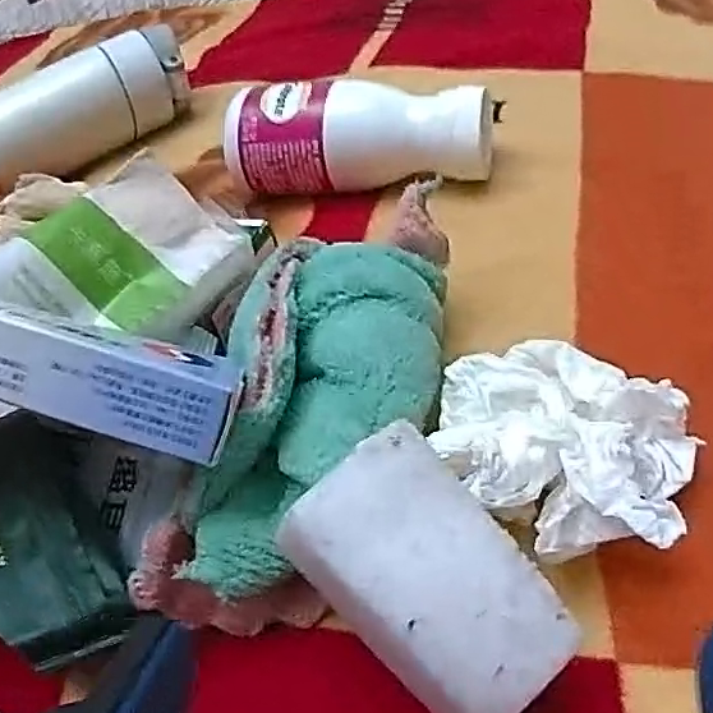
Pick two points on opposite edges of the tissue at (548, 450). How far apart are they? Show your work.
Actual size ≈ 6.3 cm
Endpoints: (438, 430), (690, 477)
Size in pixels = √((690 − 438)² + (477 − 430)²) = 256 px
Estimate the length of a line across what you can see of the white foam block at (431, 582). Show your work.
Actual size ≈ 5.8 cm
Endpoints: (332, 472), (535, 698)
Size in pixels = √((535 − 332)² + (698 − 472)²) = 304 px
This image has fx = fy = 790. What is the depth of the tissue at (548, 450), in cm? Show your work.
Distance = focal length × actual size / size in pixels = 790 × 6.3 / 256 = 19.4 cm
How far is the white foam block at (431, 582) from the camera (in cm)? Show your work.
Distance = focal length × actual size / size in pixels = 790 × 5.8 / 304 = 15.1 cm
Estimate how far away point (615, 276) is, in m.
0.267
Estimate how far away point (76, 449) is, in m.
0.215
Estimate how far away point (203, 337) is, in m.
0.224
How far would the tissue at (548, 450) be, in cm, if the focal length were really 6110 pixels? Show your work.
Distance = focal length × actual size / size in pixels = 6110 × 6.3 / 256 = 150.4 cm
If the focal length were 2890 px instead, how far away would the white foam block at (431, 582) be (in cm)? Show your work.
Distance = focal length × actual size / size in pixels = 2890 × 5.8 / 304 = 55.1 cm
